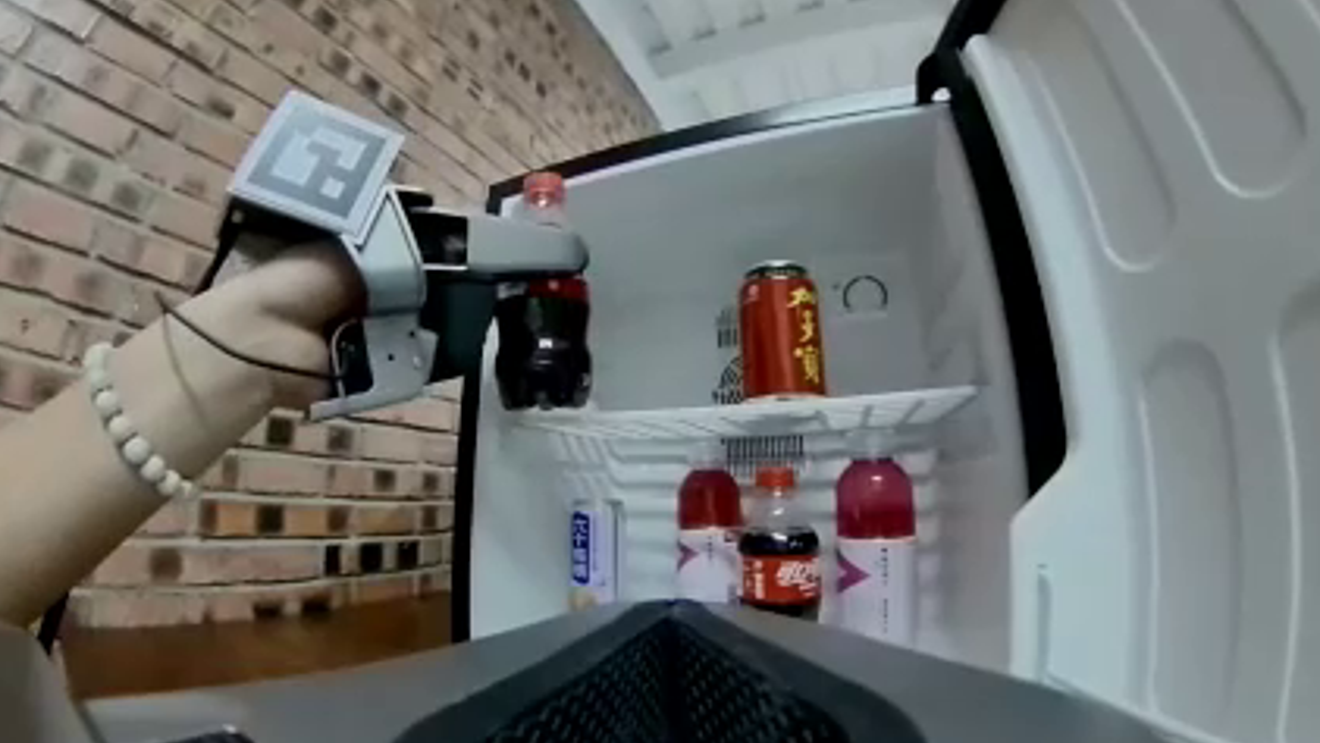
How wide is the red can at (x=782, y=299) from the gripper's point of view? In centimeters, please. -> 6.1 centimetres.
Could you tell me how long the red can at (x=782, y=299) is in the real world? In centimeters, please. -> 10.7 centimetres.
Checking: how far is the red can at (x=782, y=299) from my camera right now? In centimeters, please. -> 35.9 centimetres.
